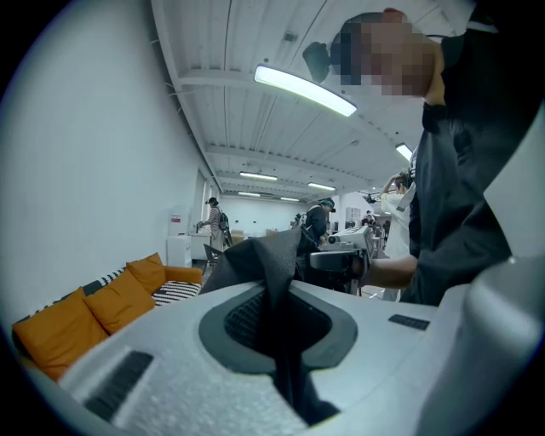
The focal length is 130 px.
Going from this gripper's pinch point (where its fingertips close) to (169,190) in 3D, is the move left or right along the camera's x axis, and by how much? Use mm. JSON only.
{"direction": "left", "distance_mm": 1489}

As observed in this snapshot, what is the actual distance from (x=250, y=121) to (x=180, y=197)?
1.754 meters

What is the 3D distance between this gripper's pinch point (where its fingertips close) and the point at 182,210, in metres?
1.986

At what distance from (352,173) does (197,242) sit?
4590 mm

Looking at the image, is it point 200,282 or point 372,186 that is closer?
point 200,282

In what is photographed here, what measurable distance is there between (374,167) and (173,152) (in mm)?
4457

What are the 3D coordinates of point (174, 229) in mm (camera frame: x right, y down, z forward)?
(-1388, 153, 1570)

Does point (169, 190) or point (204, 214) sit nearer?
point (169, 190)

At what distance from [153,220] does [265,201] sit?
4102mm

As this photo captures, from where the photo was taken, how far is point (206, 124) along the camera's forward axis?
1.823 m

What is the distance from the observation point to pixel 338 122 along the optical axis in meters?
1.625

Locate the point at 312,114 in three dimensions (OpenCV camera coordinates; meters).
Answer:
(0.602, -1.549, 1.565)

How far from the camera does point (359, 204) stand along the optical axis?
4719 mm

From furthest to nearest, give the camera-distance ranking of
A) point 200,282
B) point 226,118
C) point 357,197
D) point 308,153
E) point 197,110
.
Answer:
point 357,197, point 308,153, point 226,118, point 197,110, point 200,282

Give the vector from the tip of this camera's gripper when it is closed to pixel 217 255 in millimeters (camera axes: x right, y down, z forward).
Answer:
(-977, 592, 2033)

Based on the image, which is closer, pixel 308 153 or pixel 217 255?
pixel 217 255

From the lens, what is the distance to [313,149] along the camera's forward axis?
8.441ft

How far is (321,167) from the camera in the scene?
3277 mm

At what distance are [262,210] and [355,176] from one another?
354.7cm

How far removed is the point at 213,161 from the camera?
3.352 meters

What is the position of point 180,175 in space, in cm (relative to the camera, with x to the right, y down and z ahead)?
(-154.3, -71.9, 183.9)

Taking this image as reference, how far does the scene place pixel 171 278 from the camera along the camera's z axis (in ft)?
3.726

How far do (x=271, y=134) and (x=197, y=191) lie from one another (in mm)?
2597

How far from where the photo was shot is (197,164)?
2656 mm

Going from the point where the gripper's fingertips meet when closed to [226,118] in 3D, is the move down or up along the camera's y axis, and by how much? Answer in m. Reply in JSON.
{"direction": "up", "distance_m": 1.681}

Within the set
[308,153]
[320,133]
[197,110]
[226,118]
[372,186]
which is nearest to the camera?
[197,110]

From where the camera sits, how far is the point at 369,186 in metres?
3.693
